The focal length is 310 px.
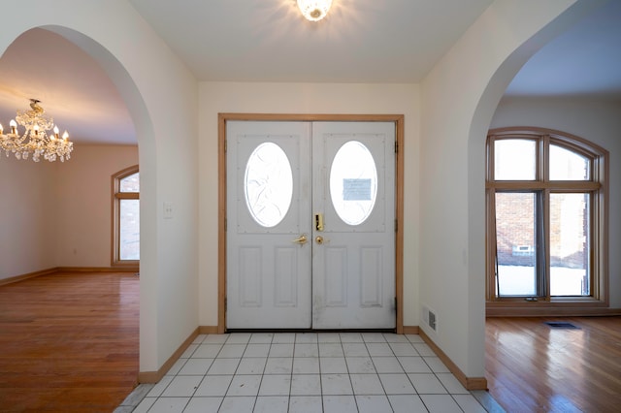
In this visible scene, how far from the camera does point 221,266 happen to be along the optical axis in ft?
10.7

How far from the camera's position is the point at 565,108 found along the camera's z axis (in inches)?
155

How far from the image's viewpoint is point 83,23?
1.65m

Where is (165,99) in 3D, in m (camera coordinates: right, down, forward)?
(-1.18, -0.87, 2.52)

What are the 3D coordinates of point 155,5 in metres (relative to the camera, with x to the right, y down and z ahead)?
(-1.03, -1.34, 2.05)

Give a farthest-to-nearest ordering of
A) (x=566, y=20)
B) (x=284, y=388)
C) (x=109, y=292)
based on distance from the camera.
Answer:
1. (x=109, y=292)
2. (x=284, y=388)
3. (x=566, y=20)

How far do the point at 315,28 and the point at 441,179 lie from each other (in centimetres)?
164

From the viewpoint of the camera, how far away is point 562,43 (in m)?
2.56

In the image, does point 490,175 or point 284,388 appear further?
point 490,175

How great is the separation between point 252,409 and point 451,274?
1.82 meters

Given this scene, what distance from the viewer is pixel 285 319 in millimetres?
3291

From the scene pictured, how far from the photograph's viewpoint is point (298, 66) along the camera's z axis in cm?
290

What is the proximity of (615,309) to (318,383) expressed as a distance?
4.15 m

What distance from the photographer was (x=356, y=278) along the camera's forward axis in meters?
3.30

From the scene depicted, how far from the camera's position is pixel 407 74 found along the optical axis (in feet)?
10.2

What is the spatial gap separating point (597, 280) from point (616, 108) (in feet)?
7.31

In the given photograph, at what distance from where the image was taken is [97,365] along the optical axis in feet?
8.77

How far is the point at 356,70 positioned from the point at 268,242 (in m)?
1.94

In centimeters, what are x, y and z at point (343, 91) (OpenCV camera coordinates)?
(35, -122, 330)

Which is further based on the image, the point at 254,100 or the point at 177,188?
the point at 254,100

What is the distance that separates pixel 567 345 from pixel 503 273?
1.04 metres

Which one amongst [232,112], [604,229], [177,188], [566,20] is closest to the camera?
[566,20]

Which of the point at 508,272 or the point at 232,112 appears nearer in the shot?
the point at 232,112
